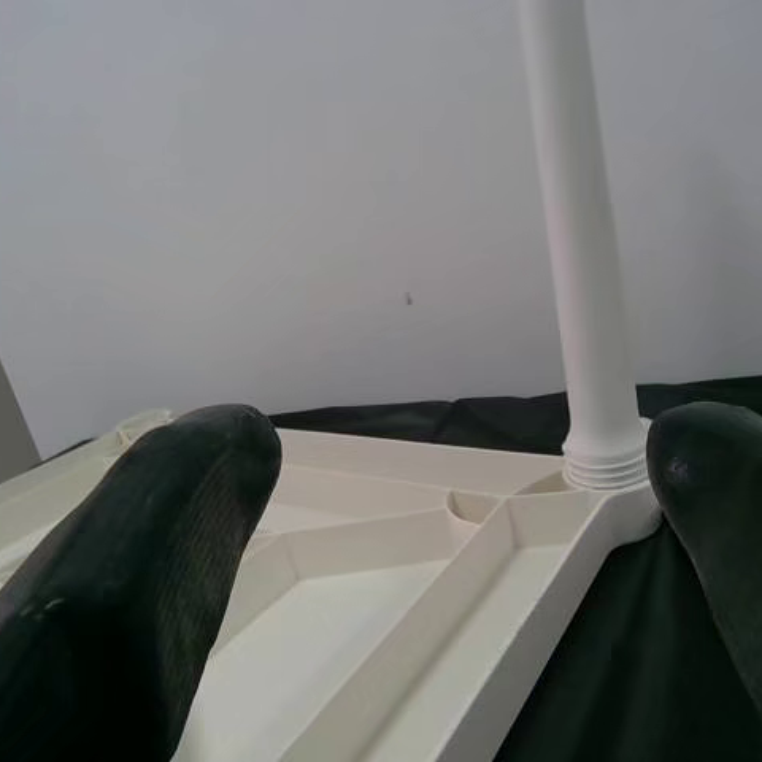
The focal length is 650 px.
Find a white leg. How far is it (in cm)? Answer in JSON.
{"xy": [604, 448], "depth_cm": 33.6}
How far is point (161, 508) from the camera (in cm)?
6.5
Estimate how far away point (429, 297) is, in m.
0.555
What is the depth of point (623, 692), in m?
0.243
